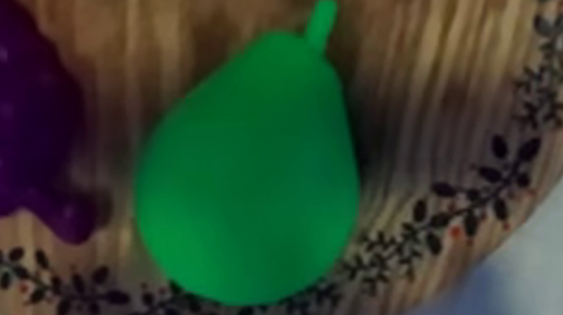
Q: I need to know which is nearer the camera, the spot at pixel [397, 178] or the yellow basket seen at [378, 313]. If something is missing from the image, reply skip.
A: skip
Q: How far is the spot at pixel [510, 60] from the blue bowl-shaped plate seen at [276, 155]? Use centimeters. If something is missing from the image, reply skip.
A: skip
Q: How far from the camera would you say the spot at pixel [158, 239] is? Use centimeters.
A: Somewhere near 21.6 cm.
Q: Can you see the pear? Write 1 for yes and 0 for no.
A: 1
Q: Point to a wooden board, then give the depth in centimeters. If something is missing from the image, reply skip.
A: [452, 26], 24.2 cm
